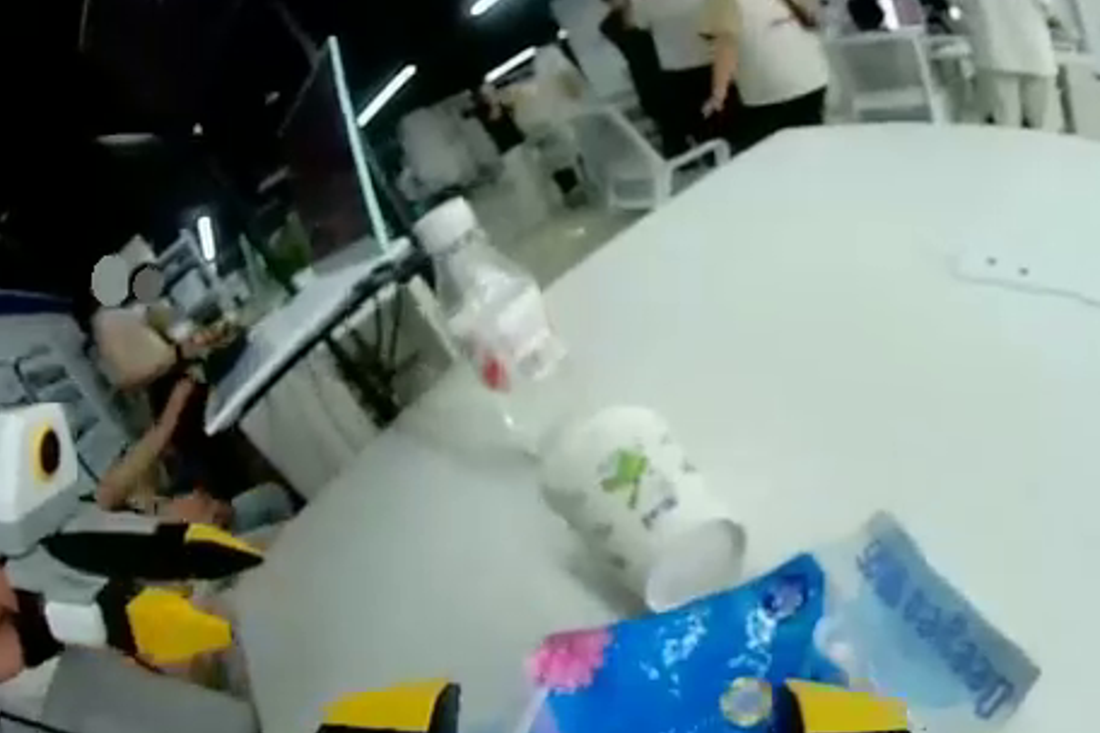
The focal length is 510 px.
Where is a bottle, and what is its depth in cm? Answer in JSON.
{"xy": [490, 300], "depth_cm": 26.9}
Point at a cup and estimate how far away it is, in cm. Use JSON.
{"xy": [618, 476], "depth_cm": 21.3}
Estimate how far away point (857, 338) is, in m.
0.31
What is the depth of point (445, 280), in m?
0.27
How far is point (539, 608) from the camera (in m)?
0.25
